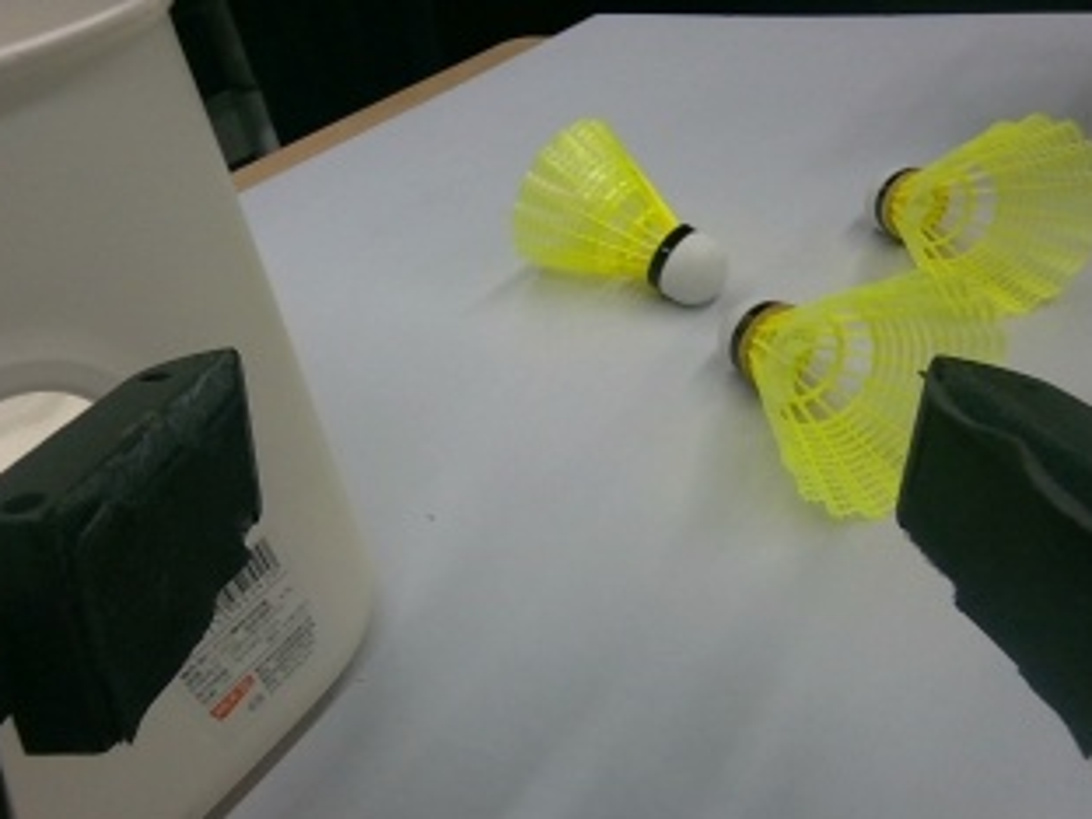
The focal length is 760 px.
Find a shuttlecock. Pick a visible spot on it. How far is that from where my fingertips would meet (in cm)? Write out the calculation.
Where the fingertips would meet: at (596, 433), depth ≈ 11.2 cm
Shuttlecock: at (596, 229), depth ≈ 29.0 cm
Ahead = object depth − fingertip depth = 29.0 − 11.2 = 17.8 cm
Right of the fingertips ≈ 1.6 cm
Down from the fingertips ≈ -7.5 cm
Straight-line distance = √(ahead² + right² + down²) = √(17.8² + 1.6² + (-7.5)²) = 19.4 cm
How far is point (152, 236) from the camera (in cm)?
11.0
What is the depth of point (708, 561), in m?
0.199
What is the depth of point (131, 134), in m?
0.104
